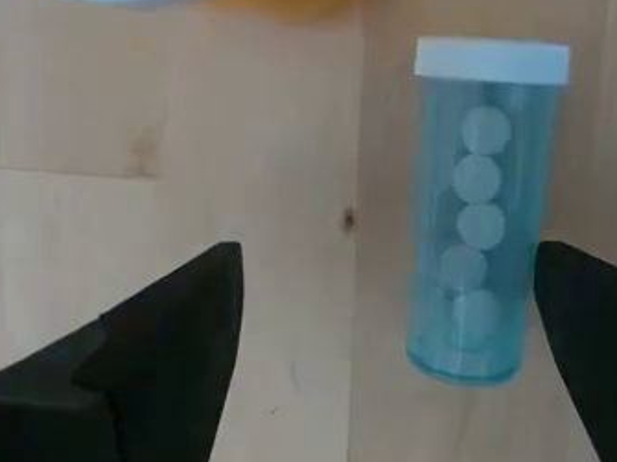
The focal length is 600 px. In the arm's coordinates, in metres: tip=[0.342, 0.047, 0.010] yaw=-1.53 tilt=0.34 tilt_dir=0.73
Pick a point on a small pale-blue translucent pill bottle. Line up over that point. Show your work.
Small pale-blue translucent pill bottle: at (483, 234)
Spot straight below the gripper: (404, 249)
Gap right in the picture: about 0.015 m
Gap up in the picture: about 0.008 m
Picture right, in the arm's axes = (cos(yaw), sin(yaw)) = (cos(-1.53), sin(-1.53)) = (0.041, -0.999)
Picture up, in the arm's axes = (-sin(yaw), cos(yaw)) = (0.999, 0.041)
Move = gap right * picture right + gap up * picture up = 0.015 * (0.041, -0.999) + 0.008 * (0.999, 0.041) = (0.009, -0.015) m
Goal = tip + move = (0.342, 0.047) + (0.009, -0.015) = (0.351, 0.032) m
Length of the move = sqrt(0.009^2 + (-0.015)^2) = 0.017 m
Lined up to begin with (within 0.02 m)? 0.017 < 0.02, so yes
